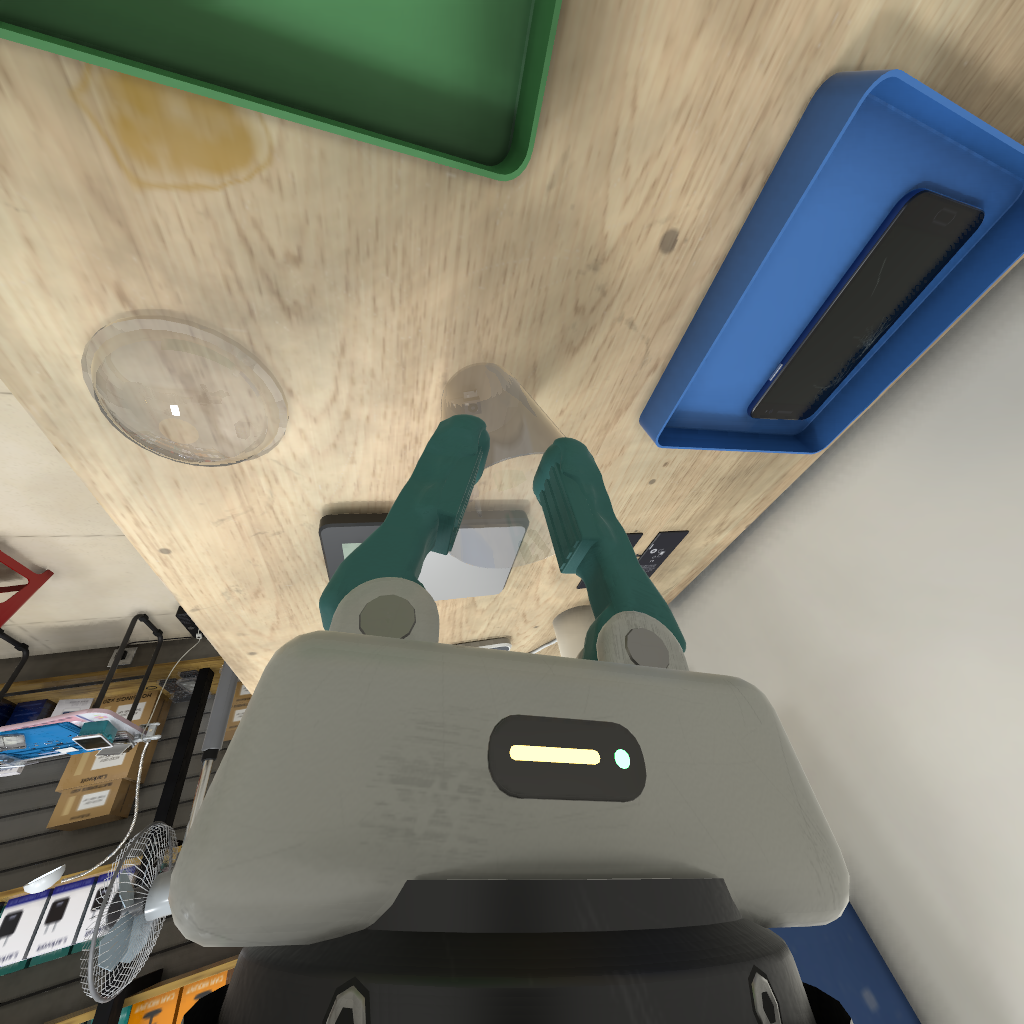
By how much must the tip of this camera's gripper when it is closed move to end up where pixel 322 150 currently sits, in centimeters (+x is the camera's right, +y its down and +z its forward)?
(-7.9, -13.2, 3.2)

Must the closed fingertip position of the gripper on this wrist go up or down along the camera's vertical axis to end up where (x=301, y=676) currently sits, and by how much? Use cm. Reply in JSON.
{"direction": "down", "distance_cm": 3.7}

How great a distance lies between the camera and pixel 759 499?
45.2 cm

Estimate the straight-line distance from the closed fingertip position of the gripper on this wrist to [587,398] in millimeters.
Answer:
180

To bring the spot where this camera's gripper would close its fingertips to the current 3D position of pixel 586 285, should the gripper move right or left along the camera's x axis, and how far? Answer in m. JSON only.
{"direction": "right", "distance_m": 0.044}

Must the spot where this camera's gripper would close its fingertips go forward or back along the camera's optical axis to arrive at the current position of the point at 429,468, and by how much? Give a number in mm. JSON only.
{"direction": "back", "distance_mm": 25}

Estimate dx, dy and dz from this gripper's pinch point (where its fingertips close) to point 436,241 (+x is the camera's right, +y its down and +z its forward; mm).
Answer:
(-38, -118, 64)

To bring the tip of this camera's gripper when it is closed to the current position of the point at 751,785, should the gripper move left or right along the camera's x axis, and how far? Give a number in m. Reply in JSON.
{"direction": "right", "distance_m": 0.030}

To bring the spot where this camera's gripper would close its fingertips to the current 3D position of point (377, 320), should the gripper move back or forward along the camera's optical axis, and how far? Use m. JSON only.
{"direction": "forward", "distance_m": 0.083}

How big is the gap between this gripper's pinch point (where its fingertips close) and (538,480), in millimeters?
12

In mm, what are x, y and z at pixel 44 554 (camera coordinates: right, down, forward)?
(-1668, 152, 1310)

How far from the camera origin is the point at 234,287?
0.589 ft

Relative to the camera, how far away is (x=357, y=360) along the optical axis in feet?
0.716

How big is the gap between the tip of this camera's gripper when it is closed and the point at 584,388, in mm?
175

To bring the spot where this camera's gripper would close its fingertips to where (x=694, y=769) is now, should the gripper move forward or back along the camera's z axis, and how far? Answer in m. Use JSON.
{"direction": "back", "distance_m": 0.076}

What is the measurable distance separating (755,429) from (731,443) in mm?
48

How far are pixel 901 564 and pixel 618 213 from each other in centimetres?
42.3

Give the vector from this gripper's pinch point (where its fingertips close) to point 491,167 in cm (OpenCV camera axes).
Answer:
(-0.9, -13.5, 4.2)

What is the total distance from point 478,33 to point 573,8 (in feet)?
0.127

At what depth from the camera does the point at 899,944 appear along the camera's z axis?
1.214 feet
